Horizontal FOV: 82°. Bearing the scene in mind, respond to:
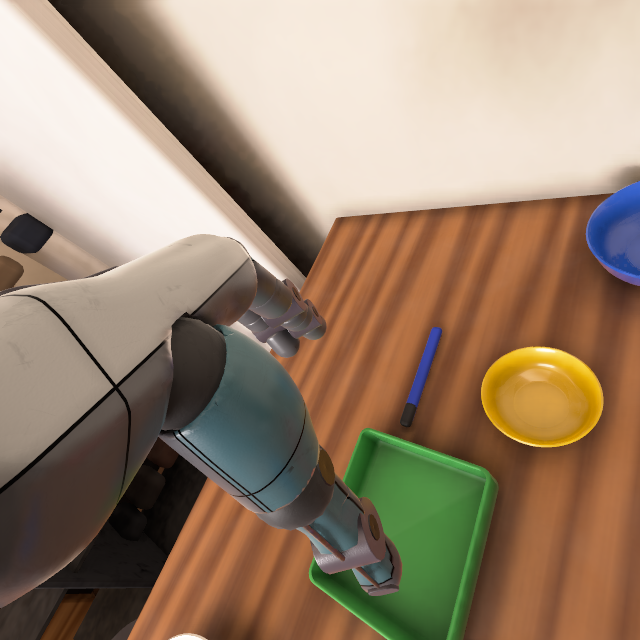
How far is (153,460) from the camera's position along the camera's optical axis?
1420 millimetres

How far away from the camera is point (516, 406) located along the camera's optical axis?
1.252 feet

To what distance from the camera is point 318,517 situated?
126 millimetres

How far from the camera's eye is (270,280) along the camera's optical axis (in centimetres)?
17.8

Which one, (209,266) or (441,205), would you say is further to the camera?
(441,205)

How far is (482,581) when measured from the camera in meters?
0.33

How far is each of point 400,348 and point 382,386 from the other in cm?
5.8

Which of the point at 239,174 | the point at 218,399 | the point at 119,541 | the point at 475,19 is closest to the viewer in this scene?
the point at 218,399

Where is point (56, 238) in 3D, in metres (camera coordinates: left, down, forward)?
(0.958, -0.296, 1.343)

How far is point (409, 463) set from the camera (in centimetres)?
41.1

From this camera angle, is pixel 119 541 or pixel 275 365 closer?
pixel 275 365

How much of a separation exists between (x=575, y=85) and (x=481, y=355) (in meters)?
0.29

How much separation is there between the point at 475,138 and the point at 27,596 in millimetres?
1516

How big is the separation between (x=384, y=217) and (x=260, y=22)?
0.33m

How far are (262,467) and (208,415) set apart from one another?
0.02m

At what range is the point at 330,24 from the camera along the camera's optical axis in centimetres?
41.3

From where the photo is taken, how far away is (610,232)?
1.355 ft

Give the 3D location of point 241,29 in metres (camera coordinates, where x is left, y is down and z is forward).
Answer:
(0.098, -0.363, 0.461)

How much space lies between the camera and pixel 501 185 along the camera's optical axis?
508 millimetres

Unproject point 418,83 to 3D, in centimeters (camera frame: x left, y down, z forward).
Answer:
(-11.5, -27.6, 43.1)

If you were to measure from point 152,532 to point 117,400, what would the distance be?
168.2 centimetres

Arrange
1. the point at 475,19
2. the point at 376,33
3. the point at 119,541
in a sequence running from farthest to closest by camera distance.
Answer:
the point at 119,541 → the point at 376,33 → the point at 475,19

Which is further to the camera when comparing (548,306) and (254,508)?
(548,306)
